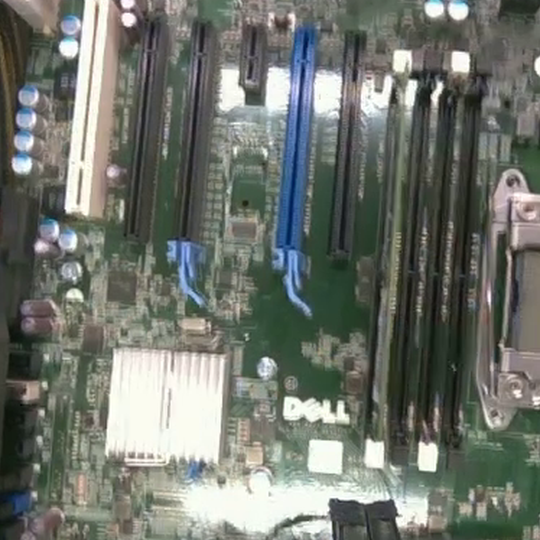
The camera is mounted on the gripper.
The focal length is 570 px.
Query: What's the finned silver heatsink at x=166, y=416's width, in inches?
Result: Roughly 1.8 inches.
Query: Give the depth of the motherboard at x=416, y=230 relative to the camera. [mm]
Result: Roughly 228 millimeters.
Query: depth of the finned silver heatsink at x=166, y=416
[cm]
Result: Roughly 22.3 centimeters.
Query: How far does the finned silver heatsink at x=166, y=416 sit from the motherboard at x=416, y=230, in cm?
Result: Roughly 12.3 centimeters.
